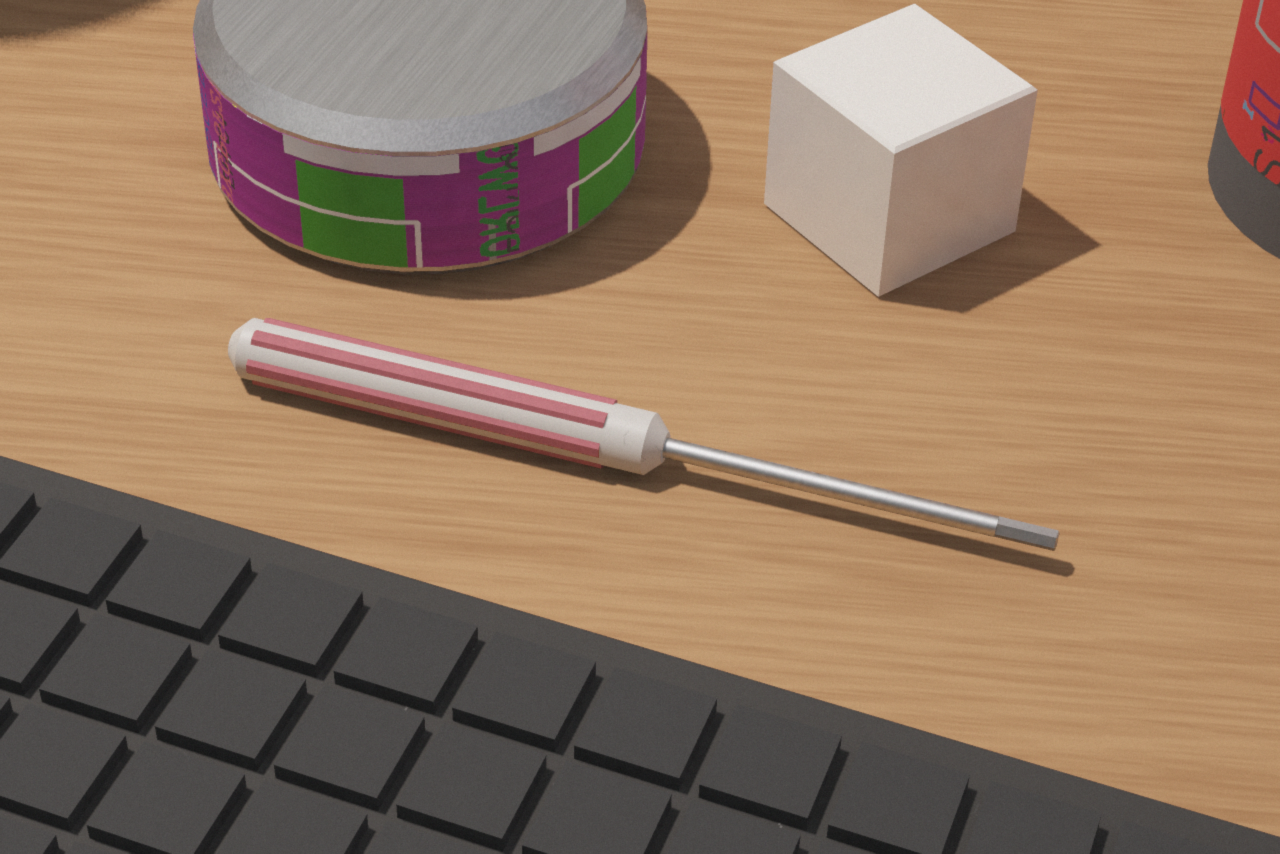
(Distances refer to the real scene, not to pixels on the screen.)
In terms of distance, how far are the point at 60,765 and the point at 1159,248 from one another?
230 millimetres

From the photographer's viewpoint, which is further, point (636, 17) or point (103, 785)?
point (636, 17)

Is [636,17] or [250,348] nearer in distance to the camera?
[250,348]

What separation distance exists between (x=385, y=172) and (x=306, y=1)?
0.045m

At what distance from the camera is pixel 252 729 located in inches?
13.72

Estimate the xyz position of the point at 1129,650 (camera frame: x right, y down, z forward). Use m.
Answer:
(0.077, 0.035, 0.386)

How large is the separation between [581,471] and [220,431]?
63 mm

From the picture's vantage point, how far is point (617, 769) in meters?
0.348

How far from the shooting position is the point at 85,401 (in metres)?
0.424

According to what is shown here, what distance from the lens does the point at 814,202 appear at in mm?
453

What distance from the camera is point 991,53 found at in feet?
1.666

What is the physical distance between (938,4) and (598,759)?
23.2 cm

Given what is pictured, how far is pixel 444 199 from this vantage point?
435mm

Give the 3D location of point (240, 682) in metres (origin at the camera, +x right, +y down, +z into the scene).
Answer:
(-0.058, 0.037, 0.355)

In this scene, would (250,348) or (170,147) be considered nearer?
(250,348)

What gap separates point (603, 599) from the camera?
392 mm

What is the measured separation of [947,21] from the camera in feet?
1.694
